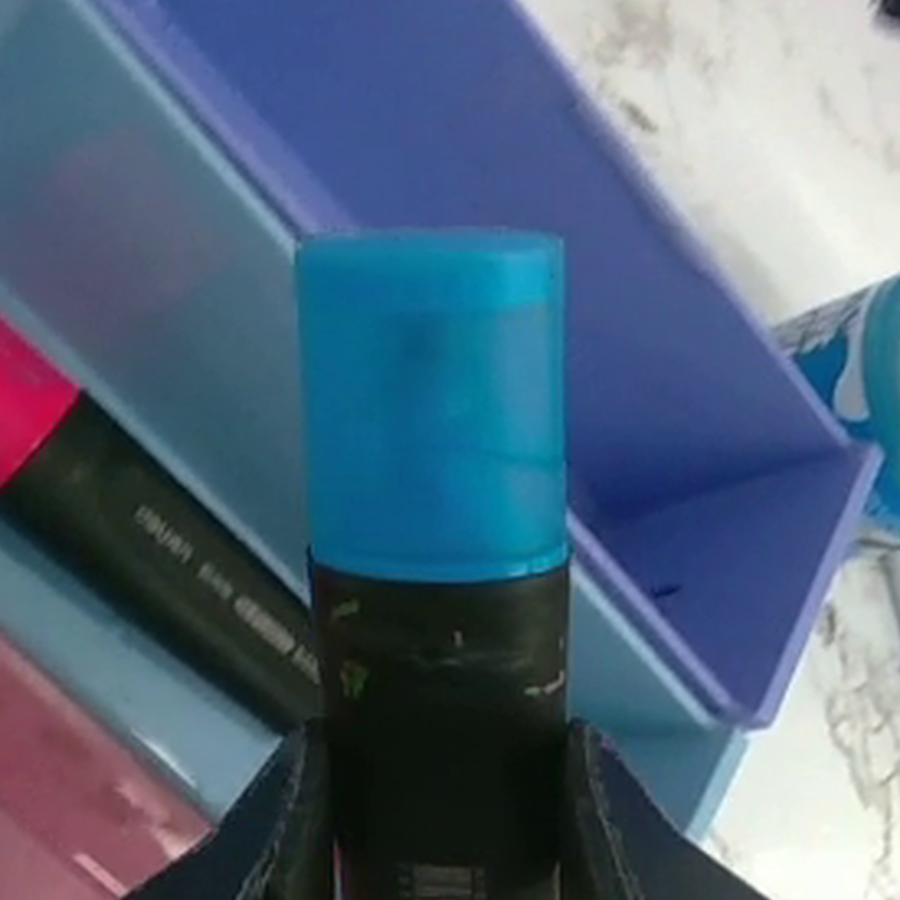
What's the grasp width for the blue cap at pixel [427, 328]?
=> approx. 2.5 centimeters
Please tell me the depth of the light blue bin at pixel [4, 148] as seen from the camera.
=> approx. 20.4 centimeters
Give me the depth of the blue cap at pixel [427, 328].
=> approx. 12.0 centimeters
